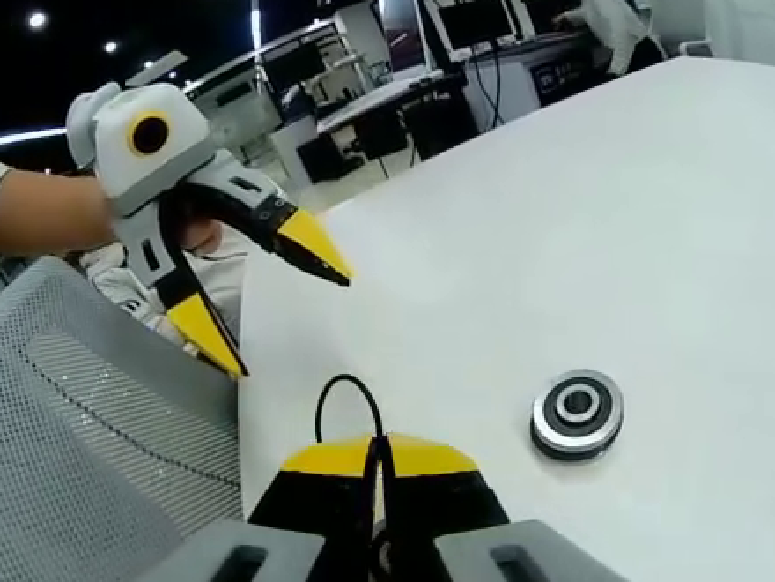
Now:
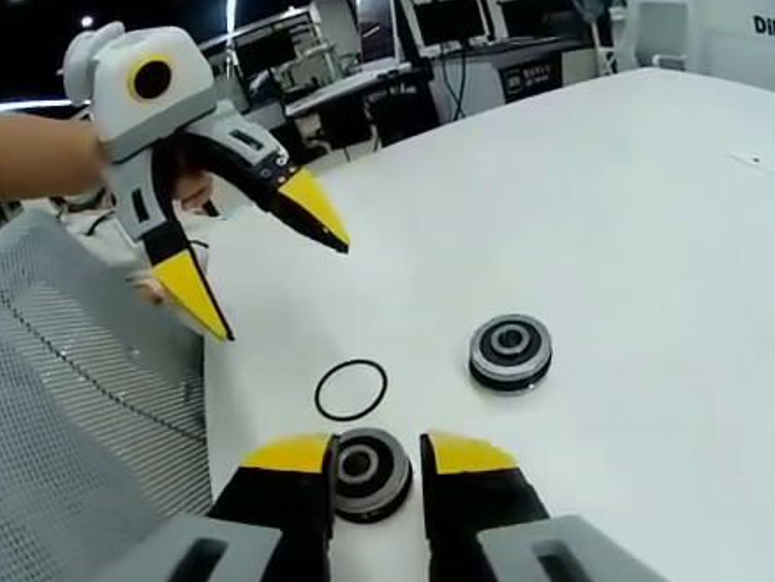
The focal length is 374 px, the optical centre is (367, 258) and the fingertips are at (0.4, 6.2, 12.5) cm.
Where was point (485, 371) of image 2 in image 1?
[550, 442]
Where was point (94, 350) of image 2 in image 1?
[118, 398]
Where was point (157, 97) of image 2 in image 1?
[156, 152]
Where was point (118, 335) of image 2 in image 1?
[143, 382]
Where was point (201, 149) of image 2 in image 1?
[205, 197]
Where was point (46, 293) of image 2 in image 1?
[66, 344]
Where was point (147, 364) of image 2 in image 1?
[174, 410]
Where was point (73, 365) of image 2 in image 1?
[96, 416]
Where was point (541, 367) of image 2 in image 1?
[612, 433]
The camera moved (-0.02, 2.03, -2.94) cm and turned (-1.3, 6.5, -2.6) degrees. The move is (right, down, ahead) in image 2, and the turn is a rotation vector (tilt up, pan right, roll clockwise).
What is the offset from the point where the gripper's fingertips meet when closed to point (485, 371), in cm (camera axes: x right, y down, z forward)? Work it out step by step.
Match in image 1: (550, 442)
Lens distortion: too large to triangulate
Estimated depth ≈ 16.7 cm
Right of the camera ≈ 5.6 cm
Down from the camera ≈ 5.4 cm
Offset = (right, down, depth) − fingertips = (5.6, 5.4, 16.7) − (0.4, 6.2, 12.5) = (5.2, -0.8, 4.2) cm
Would the fingertips close on that exact spot? no
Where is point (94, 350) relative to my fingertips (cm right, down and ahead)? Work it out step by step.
Match in image 1: (118, 398)
Lens distortion: large, but it has little effect on this depth
Corrected for the turn = (118, 398) rotated by (1.3, -6.5, 2.6) degrees = (47, 387)
Disparity in x = 47 − 94 = -47 px
Pixels from centre = 47 − 367 = -320 px
Depth = (focal length × move right − pixels from centre × move ahead) / disparity = (374 × (-0.02) − (-320) × (-2.94)) / (-47) = (-7.48 − 940.8) / (-47) = -948.28 / (-47) = 20.2 cm
Right of the camera ≈ -18.8 cm
Down from the camera ≈ 6.3 cm
Offset = (right, down, depth) − fingertips = (-18.8, 6.3, 20.2) − (0.4, 6.2, 12.5) = (-19.2, 0.1, 7.7) cm
Would the fingertips close on that exact spot? no
